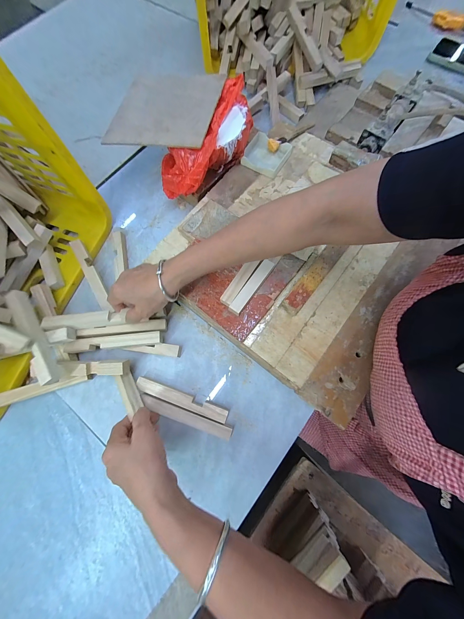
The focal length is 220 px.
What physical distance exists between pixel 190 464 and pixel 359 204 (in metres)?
0.40

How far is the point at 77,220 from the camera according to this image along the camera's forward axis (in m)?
0.43

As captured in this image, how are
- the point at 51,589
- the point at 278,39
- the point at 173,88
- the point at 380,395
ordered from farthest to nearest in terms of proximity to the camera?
the point at 278,39 → the point at 173,88 → the point at 51,589 → the point at 380,395

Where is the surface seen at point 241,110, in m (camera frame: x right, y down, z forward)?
(0.017, -0.349, 0.390)

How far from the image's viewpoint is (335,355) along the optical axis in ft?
1.16

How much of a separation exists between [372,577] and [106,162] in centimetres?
99.0

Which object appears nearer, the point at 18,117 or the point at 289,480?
the point at 18,117

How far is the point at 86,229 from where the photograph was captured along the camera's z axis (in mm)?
429

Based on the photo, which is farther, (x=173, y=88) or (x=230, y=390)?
(x=173, y=88)

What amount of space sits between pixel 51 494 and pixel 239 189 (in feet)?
1.88

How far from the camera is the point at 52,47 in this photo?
588mm

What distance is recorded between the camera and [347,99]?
1.679 feet

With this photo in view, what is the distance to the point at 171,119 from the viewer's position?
372 mm

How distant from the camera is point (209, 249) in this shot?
0.26 meters

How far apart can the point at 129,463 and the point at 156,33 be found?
40.09 inches

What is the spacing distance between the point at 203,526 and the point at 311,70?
0.81 meters

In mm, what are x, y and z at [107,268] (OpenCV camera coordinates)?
(-235, -77, 421)

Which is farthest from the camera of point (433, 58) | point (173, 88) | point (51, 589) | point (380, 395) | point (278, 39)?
point (433, 58)

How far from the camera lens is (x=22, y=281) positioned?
1.255 feet

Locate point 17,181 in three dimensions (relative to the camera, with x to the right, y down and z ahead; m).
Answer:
(-0.364, -0.217, 0.379)

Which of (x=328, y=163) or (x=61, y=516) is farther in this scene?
(x=328, y=163)

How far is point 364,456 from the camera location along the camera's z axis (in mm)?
377

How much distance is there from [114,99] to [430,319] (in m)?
0.81
